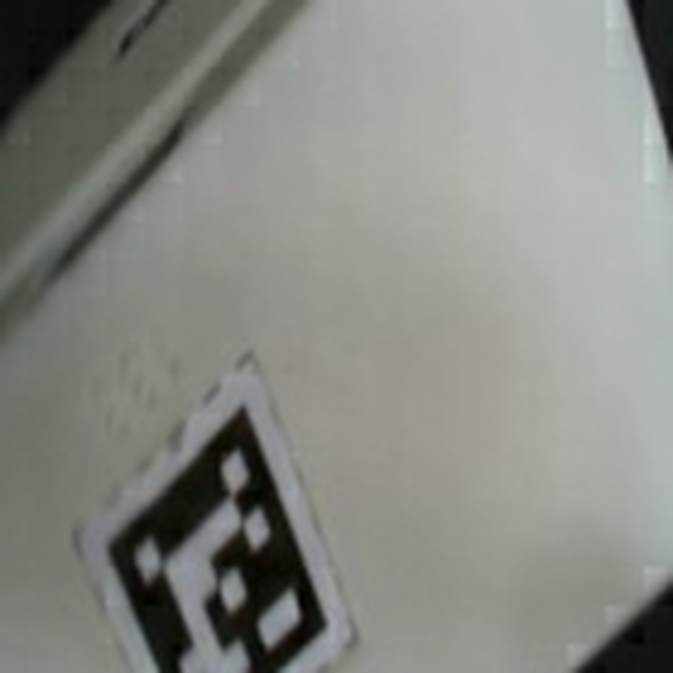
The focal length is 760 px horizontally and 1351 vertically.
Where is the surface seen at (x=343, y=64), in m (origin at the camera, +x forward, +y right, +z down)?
(0.084, 0.001, -0.017)

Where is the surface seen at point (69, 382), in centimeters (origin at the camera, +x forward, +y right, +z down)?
(8.8, -3.1, 0.3)

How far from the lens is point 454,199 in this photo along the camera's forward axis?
89 millimetres

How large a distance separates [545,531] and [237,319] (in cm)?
4.3

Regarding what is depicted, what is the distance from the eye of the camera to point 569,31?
0.086 m

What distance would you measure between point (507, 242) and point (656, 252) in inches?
0.73

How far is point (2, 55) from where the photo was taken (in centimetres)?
23.8

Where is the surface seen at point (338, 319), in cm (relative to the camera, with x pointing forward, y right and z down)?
(9.1, 0.0, -0.1)

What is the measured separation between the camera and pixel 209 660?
98 millimetres

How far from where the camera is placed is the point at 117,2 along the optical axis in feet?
0.742

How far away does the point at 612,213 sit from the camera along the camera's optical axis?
0.301 feet

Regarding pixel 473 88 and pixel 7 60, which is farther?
pixel 7 60

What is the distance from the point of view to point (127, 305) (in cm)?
8.7

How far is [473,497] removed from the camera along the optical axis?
0.098 m

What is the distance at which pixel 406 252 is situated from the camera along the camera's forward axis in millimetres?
90

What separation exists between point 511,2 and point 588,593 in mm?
46

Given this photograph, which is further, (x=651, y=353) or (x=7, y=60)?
(x=7, y=60)

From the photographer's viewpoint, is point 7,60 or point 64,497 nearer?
point 64,497

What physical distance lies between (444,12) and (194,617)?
0.170 feet
